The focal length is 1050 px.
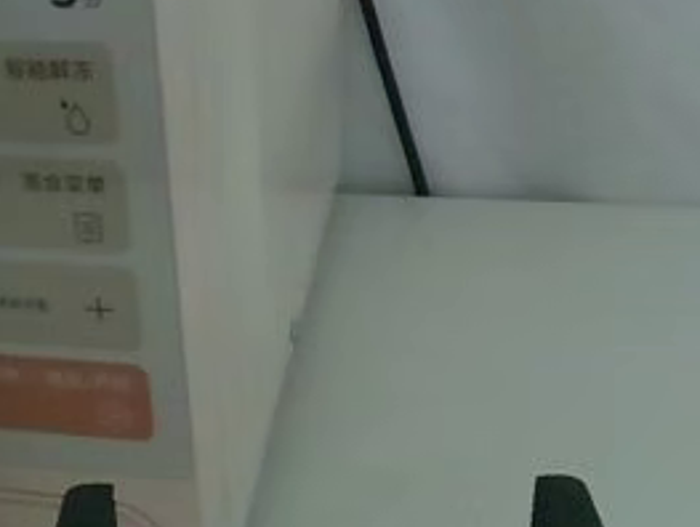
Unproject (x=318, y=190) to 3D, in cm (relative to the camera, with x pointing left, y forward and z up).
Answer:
(1.4, 44.4, 3.1)

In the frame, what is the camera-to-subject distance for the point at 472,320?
1.464ft

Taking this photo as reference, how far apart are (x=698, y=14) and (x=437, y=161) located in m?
0.14

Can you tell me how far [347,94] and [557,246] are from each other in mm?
127

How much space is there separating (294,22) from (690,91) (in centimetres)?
22.8

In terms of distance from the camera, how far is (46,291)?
0.24 metres

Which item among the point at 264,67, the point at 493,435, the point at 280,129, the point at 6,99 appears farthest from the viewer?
the point at 493,435

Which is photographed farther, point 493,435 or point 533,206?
point 533,206

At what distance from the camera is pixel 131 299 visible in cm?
23.8

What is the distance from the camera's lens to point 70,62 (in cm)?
21.0

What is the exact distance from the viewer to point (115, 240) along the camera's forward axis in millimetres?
230

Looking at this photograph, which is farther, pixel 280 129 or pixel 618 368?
pixel 618 368

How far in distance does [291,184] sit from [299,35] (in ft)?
0.17

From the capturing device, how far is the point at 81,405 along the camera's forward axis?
0.835 feet

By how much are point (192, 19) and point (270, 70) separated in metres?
0.10

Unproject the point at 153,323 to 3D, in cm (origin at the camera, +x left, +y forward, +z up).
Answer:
(4.5, 24.0, -1.4)

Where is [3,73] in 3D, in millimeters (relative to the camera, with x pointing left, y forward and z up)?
(72, 212, 40)

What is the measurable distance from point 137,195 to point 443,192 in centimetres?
33.8

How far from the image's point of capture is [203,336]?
249 mm

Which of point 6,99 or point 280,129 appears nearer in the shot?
point 6,99

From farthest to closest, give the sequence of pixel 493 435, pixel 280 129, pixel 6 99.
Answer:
1. pixel 493 435
2. pixel 280 129
3. pixel 6 99

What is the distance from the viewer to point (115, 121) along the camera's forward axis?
0.708 ft

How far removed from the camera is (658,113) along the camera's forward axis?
50.7 centimetres
